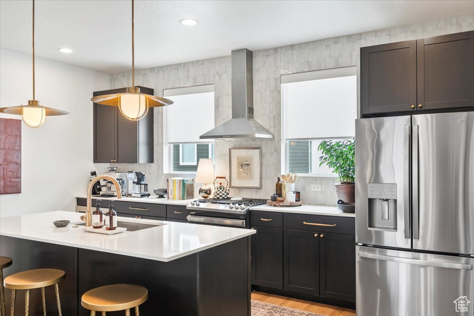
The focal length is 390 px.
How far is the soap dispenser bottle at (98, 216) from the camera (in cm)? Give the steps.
Edges: (97, 200), (98, 228)
Real span ~ 20.1 cm
Apparent span = sqrt((98 - 97)**2 + (228 - 200)**2) = 28 px
Distance = focal length * real span / apparent span = 390 * 20.1 / 28 = 280.0 cm
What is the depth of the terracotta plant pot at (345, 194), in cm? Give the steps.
Edges: (336, 192), (354, 192)
Real span ~ 18.4 cm
Apparent span = 354 - 336 = 18 px
Distance = focal length * real span / apparent span = 390 * 18.4 / 18 = 398.7 cm
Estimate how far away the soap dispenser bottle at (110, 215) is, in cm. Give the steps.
Edges: (110, 201), (110, 230)
Real span ~ 19.8 cm
Apparent span = 230 - 201 = 29 px
Distance = focal length * real span / apparent span = 390 * 19.8 / 29 = 266.3 cm
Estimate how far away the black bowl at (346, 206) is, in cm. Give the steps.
Edges: (336, 204), (354, 208)
Real span ~ 18.6 cm
Apparent span = sqrt((354 - 336)**2 + (208 - 204)**2) = 18 px
Distance = focal length * real span / apparent span = 390 * 18.6 / 18 = 403.0 cm
